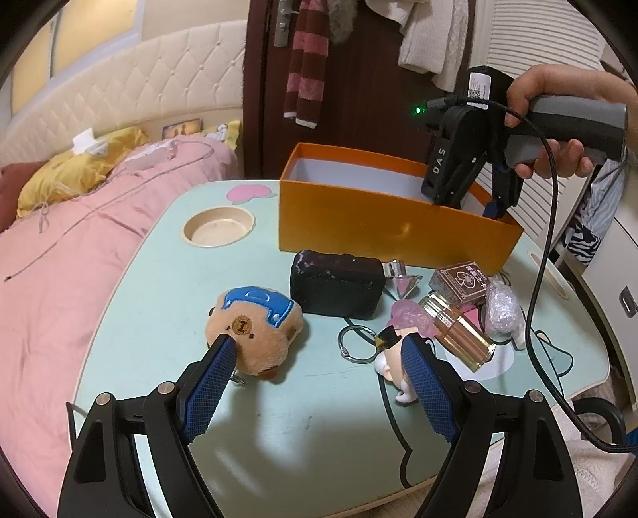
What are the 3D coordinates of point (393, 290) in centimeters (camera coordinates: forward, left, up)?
(18.3, -5.8, -1.5)

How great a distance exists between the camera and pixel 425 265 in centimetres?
21.2

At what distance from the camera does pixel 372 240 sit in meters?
0.193

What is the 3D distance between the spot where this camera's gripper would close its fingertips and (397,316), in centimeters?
5.8

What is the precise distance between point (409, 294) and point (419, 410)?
97mm

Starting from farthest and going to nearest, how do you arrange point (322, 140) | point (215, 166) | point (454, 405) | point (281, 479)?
point (322, 140), point (215, 166), point (281, 479), point (454, 405)

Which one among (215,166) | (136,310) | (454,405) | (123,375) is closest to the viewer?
(454,405)

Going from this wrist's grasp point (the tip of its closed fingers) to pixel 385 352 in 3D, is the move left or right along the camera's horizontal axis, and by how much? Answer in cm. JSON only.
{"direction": "right", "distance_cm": 3.8}

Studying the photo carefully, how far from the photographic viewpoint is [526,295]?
20.9 centimetres

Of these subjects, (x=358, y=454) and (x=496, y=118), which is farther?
(x=496, y=118)

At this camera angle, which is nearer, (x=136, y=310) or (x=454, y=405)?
(x=454, y=405)

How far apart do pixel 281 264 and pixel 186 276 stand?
8.0 centimetres

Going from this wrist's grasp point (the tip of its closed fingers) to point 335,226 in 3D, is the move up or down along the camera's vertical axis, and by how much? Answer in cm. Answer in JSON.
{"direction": "up", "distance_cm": 6.9}

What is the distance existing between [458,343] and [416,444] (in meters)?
0.076

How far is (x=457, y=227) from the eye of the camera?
181 mm

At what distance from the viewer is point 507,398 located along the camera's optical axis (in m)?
0.060

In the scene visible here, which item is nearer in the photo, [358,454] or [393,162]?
[358,454]

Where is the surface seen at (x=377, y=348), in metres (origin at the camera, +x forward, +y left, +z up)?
(0.151, -0.038, -0.050)

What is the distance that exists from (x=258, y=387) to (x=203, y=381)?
58 millimetres

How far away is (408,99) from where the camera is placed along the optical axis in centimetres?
68.6

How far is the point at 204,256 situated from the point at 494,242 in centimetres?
26.8

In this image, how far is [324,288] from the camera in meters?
0.149

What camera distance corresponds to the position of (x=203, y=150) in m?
0.570

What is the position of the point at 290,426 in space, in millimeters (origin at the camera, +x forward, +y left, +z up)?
(110, 15, -82)

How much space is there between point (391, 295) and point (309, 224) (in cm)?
8.5

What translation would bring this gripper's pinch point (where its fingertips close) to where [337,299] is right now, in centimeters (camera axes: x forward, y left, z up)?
(2.4, -1.2, 1.6)

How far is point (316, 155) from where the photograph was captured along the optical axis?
26.0cm
